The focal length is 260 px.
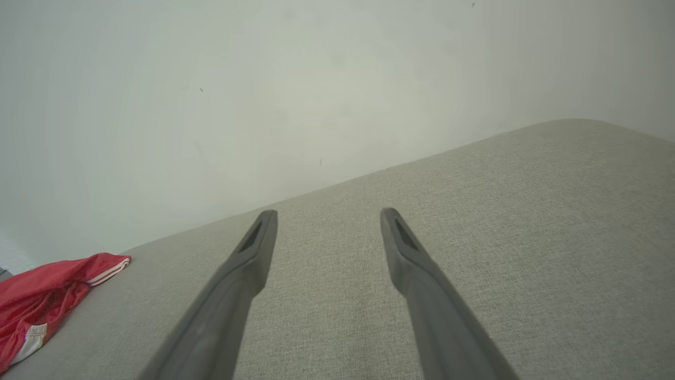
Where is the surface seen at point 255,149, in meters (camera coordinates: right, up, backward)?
(-0.207, 0.152, -0.634)

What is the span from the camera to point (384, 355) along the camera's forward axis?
19.3 centimetres

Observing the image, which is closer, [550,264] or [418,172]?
[550,264]

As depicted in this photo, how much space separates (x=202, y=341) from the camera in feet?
0.200

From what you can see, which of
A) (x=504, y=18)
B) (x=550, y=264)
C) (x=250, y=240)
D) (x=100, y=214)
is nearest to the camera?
(x=250, y=240)

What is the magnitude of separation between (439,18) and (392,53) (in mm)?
105

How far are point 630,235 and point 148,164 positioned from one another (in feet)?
2.915

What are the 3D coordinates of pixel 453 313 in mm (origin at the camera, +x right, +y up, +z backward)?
(29, -26, -65)

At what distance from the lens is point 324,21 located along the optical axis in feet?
1.649

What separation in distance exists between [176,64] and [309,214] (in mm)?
470

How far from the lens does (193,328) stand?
0.063 meters

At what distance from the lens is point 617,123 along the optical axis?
55.1cm

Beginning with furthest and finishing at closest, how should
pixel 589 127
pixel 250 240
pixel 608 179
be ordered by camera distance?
pixel 589 127 > pixel 608 179 > pixel 250 240

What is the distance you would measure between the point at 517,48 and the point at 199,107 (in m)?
0.694

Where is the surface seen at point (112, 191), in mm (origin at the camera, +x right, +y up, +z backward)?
(-651, 54, -716)

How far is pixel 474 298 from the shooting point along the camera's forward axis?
0.203 m

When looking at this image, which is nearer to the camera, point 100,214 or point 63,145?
point 63,145

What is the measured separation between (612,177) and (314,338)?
1.132 feet

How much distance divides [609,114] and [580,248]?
58.0 cm

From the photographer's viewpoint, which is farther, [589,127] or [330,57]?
[330,57]

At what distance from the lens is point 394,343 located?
0.197 m

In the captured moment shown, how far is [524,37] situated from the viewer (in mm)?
494

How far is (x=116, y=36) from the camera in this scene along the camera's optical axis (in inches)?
20.83
